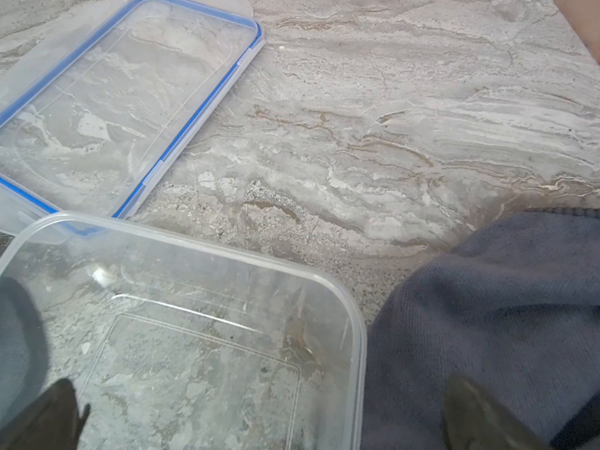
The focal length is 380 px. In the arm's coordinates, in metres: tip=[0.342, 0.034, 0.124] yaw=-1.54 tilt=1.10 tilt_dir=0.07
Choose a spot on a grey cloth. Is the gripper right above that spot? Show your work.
Grey cloth: pixel (594, 319)
Where the gripper would land: (283, 443)
Offset right in the picture ~ 0.127 m
Offset up in the picture ~ 0.035 m
Picture right, in the arm's axes = (cos(yaw), sin(yaw)) = (cos(-1.54), sin(-1.54)) = (0.031, -1.000)
Picture up, in the arm's axes = (-sin(yaw), cos(yaw)) = (1.000, 0.031)
Move = offset right * picture right + offset up * picture up = 0.127 * (0.031, -1.000) + 0.035 * (1.000, 0.031) = (0.039, -0.126) m
New position = tip + move = (0.342, 0.034) + (0.039, -0.126) = (0.381, -0.092) m
Distance to move = sqrt(0.039**2 + (-0.126)**2) = 0.132 m
Lined up (within 0.02 m)? 0.132 >= 0.02, so no
